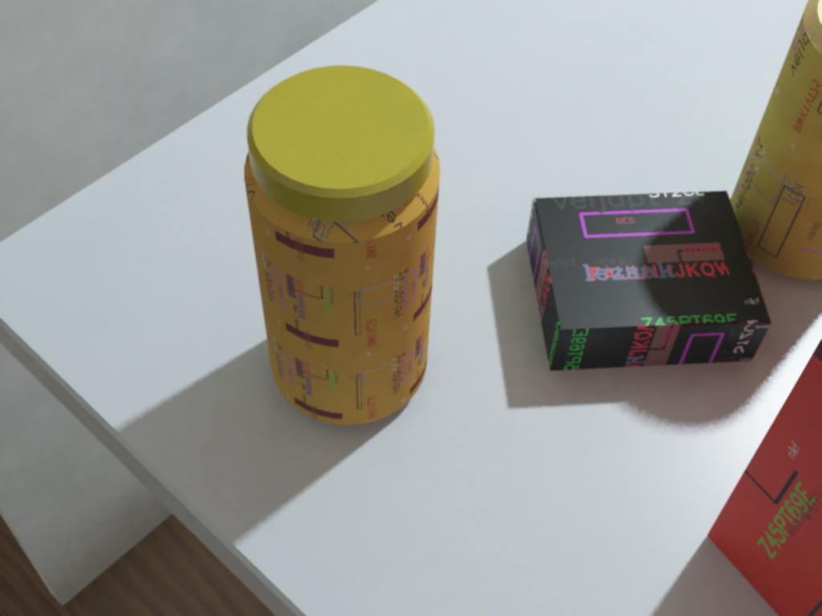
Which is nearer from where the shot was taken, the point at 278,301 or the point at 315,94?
the point at 315,94

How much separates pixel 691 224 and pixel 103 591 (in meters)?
0.826

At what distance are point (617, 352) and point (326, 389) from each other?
0.125 m

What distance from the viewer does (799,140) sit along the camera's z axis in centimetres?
43.4

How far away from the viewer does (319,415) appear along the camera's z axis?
429mm

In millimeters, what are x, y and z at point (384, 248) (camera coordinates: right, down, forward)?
(-9, -19, 348)

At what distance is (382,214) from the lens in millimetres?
338

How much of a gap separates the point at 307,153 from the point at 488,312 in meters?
0.162

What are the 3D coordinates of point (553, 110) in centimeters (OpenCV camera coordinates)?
(7.3, -10.2, 55.2)

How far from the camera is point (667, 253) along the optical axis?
0.458 meters

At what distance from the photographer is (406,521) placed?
41.4cm

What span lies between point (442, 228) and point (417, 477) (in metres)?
0.130

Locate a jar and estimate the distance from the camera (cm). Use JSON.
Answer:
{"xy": [344, 238], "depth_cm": 34.0}

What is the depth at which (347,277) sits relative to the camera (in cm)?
35.5

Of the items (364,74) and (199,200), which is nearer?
(364,74)

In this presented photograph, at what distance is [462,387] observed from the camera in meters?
0.451

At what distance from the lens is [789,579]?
1.237 feet

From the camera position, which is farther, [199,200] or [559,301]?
[199,200]
